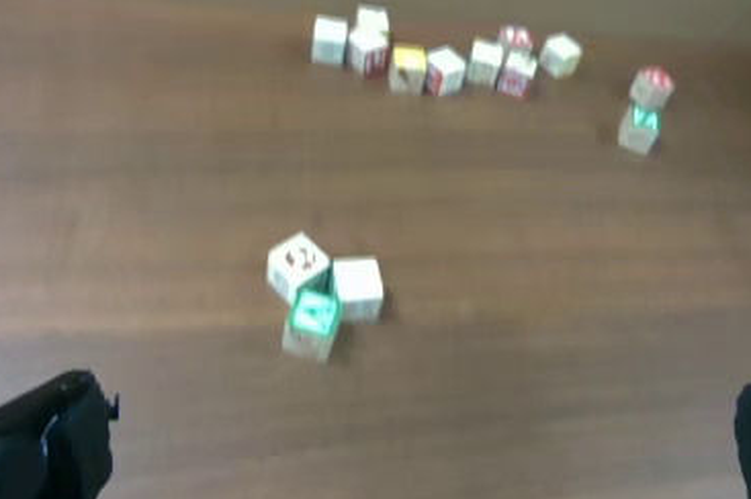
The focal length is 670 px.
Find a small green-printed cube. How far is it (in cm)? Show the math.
Position in the image: (316, 311)
Opposite edges: (301, 356), (323, 292)
Size in the image = √((323 - 301)² + (356 - 292)²) = 68 px
True size ≈ 4.3 cm
Depth = focal length × true size / size in the image = 670 × 4.3 / 68 = 42.4 cm
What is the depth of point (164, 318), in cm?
42.2
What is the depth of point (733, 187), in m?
0.646
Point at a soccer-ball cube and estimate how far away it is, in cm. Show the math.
Position in the image: (297, 260)
Opposite edges: (269, 281), (324, 254)
Size in the image = √((324 - 269)² + (281 - 254)²) = 61 px
True size ≈ 4.1 cm
Depth = focal length × true size / size in the image = 670 × 4.1 / 61 = 45.0 cm
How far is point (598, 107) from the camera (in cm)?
69.2
